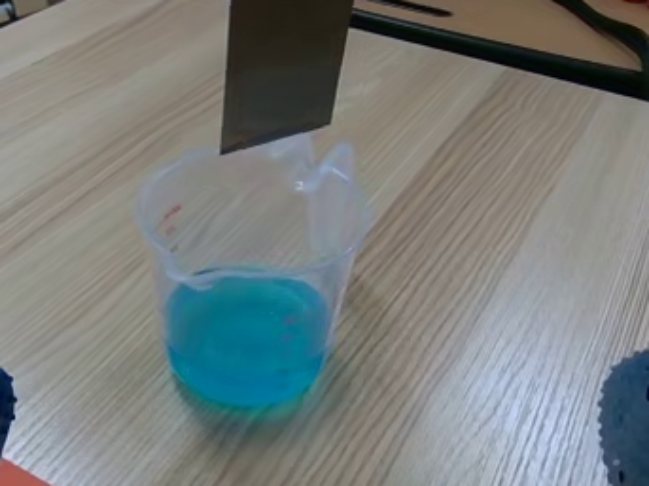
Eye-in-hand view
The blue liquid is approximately 7.0 centimeters in width.
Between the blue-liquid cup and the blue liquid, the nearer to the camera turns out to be the blue liquid.
